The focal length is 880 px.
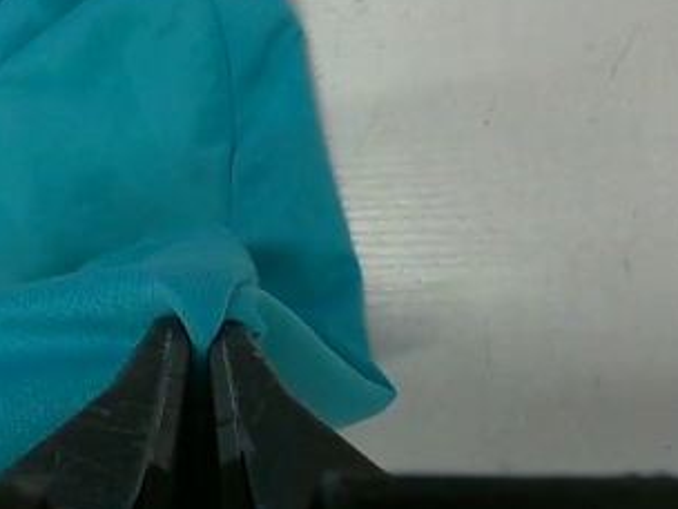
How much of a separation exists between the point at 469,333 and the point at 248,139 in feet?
0.334

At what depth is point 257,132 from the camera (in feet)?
1.029

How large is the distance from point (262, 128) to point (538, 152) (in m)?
0.095

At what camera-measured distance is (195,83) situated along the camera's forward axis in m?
0.313

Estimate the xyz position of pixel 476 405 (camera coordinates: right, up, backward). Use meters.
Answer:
(0.045, -0.050, -0.309)

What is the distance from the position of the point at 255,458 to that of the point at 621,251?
245mm

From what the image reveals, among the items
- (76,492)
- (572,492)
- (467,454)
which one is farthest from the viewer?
(467,454)

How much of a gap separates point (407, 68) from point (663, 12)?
3.39 inches

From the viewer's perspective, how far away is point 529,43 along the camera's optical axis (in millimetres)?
314

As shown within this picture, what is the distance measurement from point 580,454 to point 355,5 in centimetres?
17.2

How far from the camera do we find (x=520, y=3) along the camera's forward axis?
31.5 centimetres

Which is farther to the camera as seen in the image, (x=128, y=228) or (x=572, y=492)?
(x=128, y=228)

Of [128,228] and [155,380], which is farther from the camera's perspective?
[128,228]

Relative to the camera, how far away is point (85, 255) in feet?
1.021

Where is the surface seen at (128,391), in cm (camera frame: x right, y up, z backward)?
(-2.5, -1.7, -10.4)

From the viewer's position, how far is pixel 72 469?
80 mm

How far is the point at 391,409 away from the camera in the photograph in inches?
12.24

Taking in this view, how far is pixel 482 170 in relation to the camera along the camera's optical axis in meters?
0.313

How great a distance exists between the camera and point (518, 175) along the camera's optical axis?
0.312m

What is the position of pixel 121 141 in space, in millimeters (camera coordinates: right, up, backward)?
(-80, 42, -315)

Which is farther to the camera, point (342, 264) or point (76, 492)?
point (342, 264)

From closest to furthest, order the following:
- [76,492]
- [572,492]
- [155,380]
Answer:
[572,492]
[76,492]
[155,380]

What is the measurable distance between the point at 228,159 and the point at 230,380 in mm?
211
